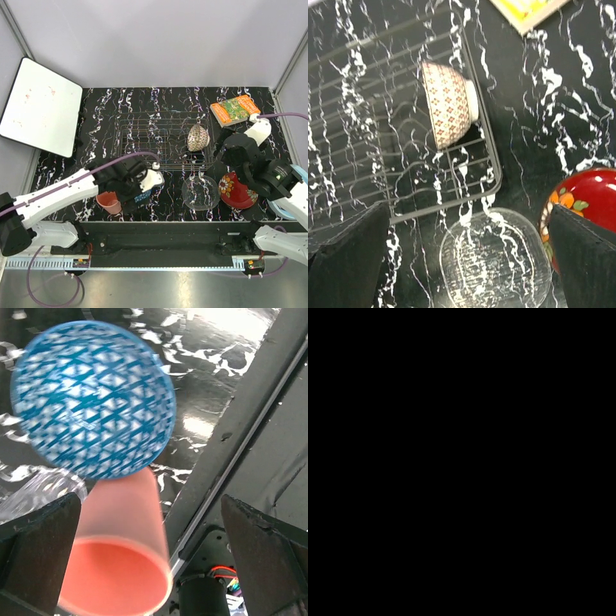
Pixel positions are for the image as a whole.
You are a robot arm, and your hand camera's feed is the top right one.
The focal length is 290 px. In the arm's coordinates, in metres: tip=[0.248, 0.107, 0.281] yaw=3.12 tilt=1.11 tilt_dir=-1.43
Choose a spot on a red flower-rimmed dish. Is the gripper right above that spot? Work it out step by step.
Red flower-rimmed dish: pixel (614, 215)
Spot straight below the gripper: (530, 227)
Gap right in the picture ~ 0.108 m
Gap up in the picture ~ 0.012 m
Picture right, in the arm's axes = (cos(yaw), sin(yaw)) = (cos(3.12), sin(3.12)) = (-1.000, 0.022)
Picture up, in the arm's axes = (-sin(yaw), cos(yaw)) = (-0.022, -1.000)
Move = gap right * picture right + gap up * picture up = 0.108 * (-1.000, 0.022) + 0.012 * (-0.022, -1.000) = (-0.108, -0.010) m
New position = tip + move = (0.248, 0.107) + (-0.108, -0.010) = (0.140, 0.097) m
Length of the move = sqrt((-0.108)**2 + (-0.010)**2) = 0.108 m
Lined up (within 0.02 m)? 0.108 >= 0.02, so no
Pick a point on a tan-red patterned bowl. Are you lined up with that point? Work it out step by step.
Tan-red patterned bowl: pixel (448, 105)
Spot straight below the gripper: (530, 227)
Gap right in the picture ~ -0.073 m
Gap up in the picture ~ 0.140 m
Picture right, in the arm's axes = (cos(yaw), sin(yaw)) = (cos(3.12), sin(3.12)) = (-1.000, 0.022)
Picture up, in the arm's axes = (-sin(yaw), cos(yaw)) = (-0.022, -1.000)
Move = gap right * picture right + gap up * picture up = -0.073 * (-1.000, 0.022) + 0.140 * (-0.022, -1.000) = (0.070, -0.142) m
New position = tip + move = (0.248, 0.107) + (0.070, -0.142) = (0.318, -0.035) m
Length of the move = sqrt(0.070**2 + (-0.142)**2) = 0.158 m
Lined up (within 0.02 m)? 0.158 >= 0.02, so no
